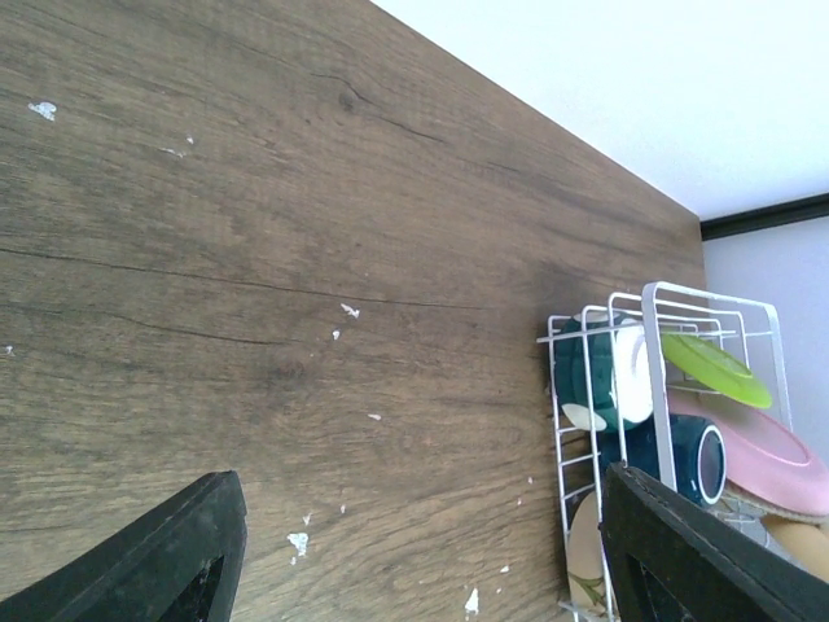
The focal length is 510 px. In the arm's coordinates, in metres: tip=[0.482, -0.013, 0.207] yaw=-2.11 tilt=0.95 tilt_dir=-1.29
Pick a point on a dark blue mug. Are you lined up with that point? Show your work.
Dark blue mug: pixel (694, 434)
Where the gripper would land if lowered straight down: (135, 455)
Error right in the image ≈ 0.427 m
Error up in the image ≈ -0.001 m
Image right, in the arm's axes = (cos(yaw), sin(yaw)) = (cos(-2.11), sin(-2.11)) = (-0.513, -0.858)
Image up, in the arm's axes = (-sin(yaw), cos(yaw)) = (0.858, -0.513)
Move = error right × image right + error up × image up = 0.427 × (-0.513, -0.858) + (-0.001) × (0.858, -0.513) = (-0.220, -0.366) m
New position = tip + move = (0.482, -0.013) + (-0.220, -0.366) = (0.262, -0.379) m
Length of the move = √((-0.220)² + (-0.366)²) = 0.427 m
Lined up (within 0.02 m)? 0.427 ≥ 0.02, so no
